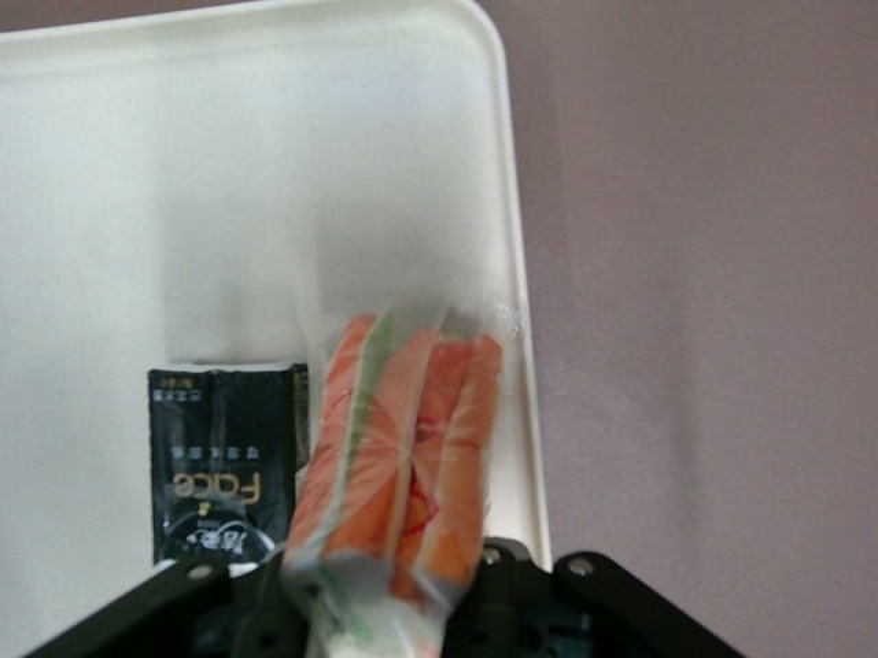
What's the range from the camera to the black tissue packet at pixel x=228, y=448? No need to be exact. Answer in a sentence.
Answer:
Its depth is about 18 centimeters.
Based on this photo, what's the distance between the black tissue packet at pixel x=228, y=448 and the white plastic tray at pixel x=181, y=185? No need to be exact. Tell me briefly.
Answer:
~11 centimeters
